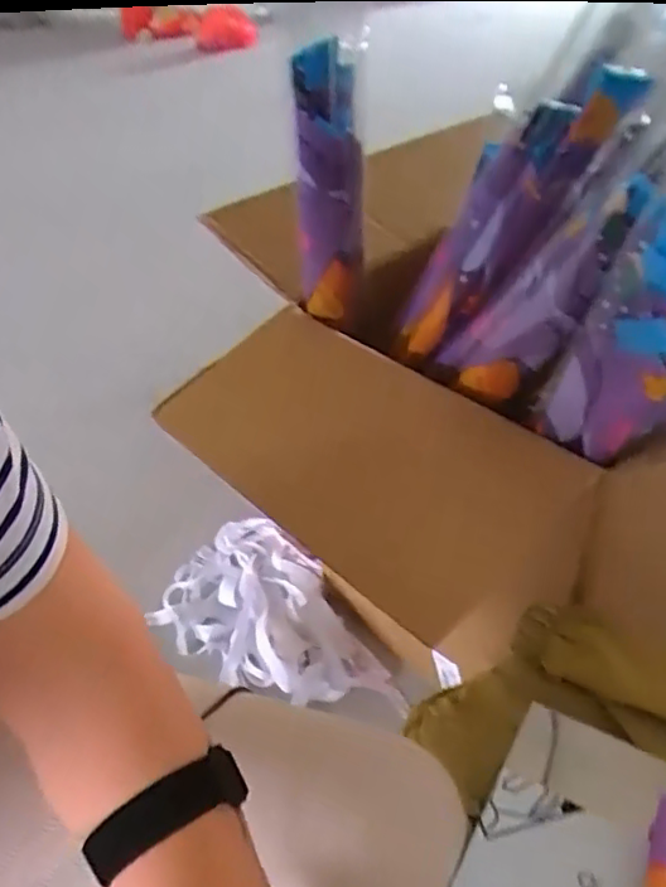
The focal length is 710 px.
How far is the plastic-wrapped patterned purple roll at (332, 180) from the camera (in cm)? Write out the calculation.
Edges: (323, 39), (337, 326)
True size ≈ 28.3 cm
Apparent size = √((337 − 323)² + (326 − 39)²) = 287 px
Depth = focal length × true size ÷ apparent size = 710 × 28.3 ÷ 287 = 70.0 cm
